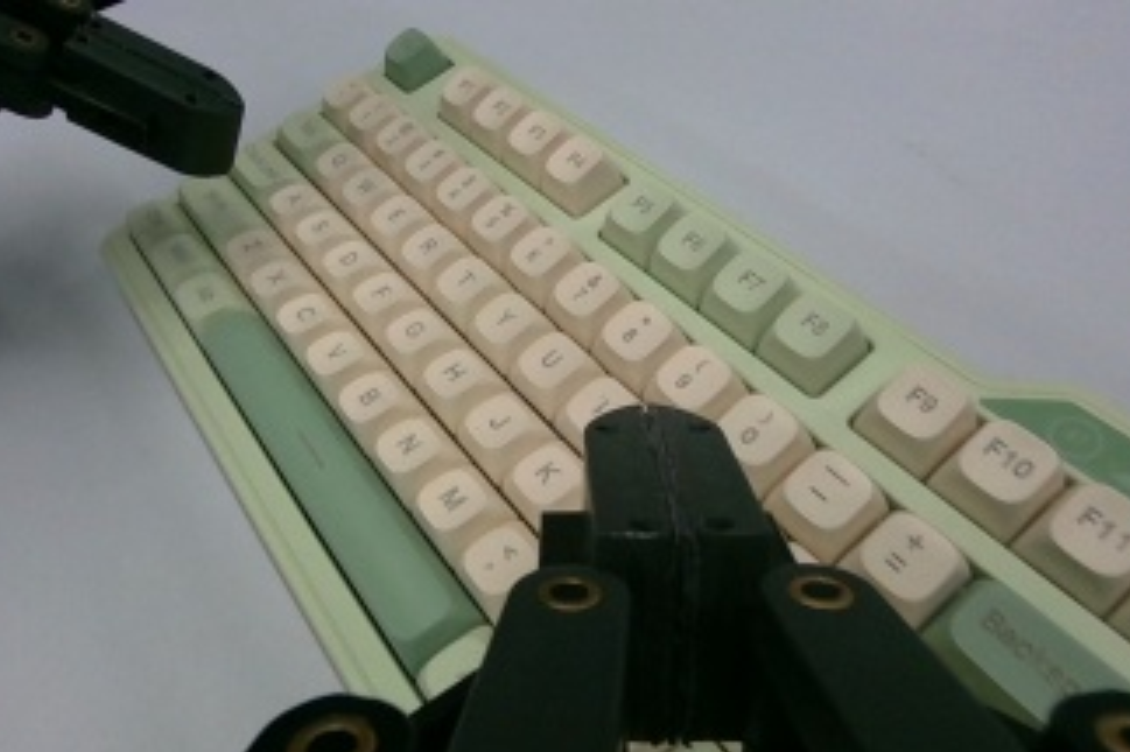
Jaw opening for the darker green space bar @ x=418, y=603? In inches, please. 0.6
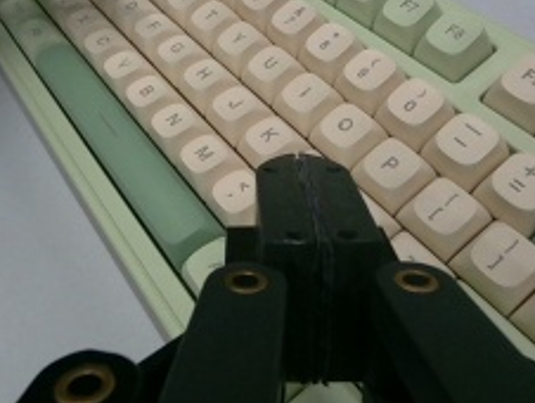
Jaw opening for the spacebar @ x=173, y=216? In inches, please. 0.6
